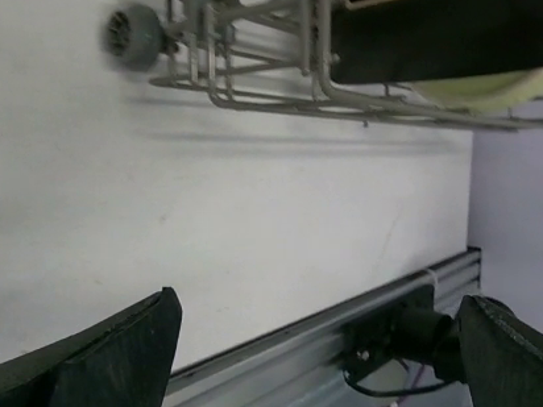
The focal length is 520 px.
Measure the width of the small wheel at (133, 28) from the image. Answer: 3.3 cm
